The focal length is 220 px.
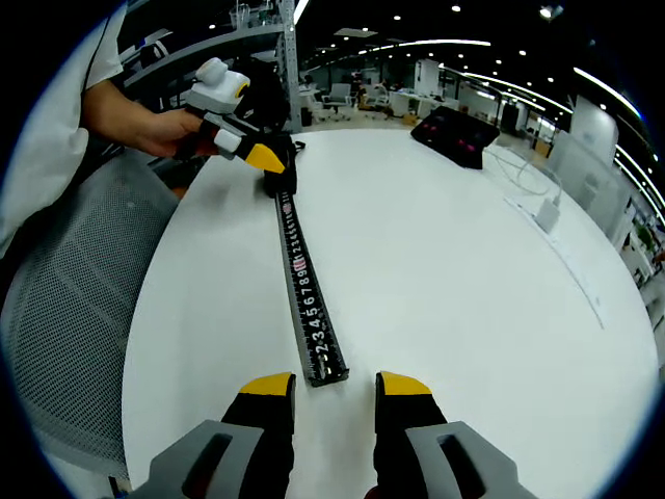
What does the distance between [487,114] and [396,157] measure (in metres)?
6.003

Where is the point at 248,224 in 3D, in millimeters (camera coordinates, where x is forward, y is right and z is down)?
(249, -105, -48)

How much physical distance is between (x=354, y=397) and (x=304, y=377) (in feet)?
0.115

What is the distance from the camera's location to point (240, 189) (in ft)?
1.058

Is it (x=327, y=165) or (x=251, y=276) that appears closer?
(x=251, y=276)

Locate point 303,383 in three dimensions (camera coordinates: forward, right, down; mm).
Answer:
(127, -21, 78)

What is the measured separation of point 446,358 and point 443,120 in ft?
1.932

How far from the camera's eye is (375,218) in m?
0.240

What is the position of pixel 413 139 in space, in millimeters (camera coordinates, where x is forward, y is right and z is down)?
(501, 209, -335)

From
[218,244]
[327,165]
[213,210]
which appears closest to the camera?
[218,244]

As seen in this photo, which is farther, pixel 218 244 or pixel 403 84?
pixel 403 84

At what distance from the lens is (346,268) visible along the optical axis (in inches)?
7.53

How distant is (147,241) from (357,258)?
1.046 feet

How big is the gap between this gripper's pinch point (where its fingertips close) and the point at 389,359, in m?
0.034

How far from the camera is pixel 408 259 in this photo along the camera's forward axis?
0.196 metres

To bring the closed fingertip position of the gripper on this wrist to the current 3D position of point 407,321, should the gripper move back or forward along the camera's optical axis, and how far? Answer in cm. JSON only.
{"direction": "forward", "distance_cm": 3.0}

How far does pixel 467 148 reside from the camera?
379mm

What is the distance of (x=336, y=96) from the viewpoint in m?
3.916

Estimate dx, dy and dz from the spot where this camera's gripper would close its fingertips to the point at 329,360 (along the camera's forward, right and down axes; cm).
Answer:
(0.2, -0.8, -0.2)

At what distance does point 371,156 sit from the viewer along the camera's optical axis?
39.1 cm

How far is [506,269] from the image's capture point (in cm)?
18.4

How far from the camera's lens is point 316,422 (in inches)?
4.31

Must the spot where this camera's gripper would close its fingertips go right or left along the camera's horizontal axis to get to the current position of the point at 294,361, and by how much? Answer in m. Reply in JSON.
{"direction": "left", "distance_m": 0.032}

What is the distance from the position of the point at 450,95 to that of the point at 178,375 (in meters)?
6.568

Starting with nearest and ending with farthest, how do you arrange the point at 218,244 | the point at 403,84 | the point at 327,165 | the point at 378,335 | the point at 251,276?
the point at 378,335 < the point at 251,276 < the point at 218,244 < the point at 327,165 < the point at 403,84

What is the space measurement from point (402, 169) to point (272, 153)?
0.220 metres

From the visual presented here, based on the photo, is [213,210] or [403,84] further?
[403,84]
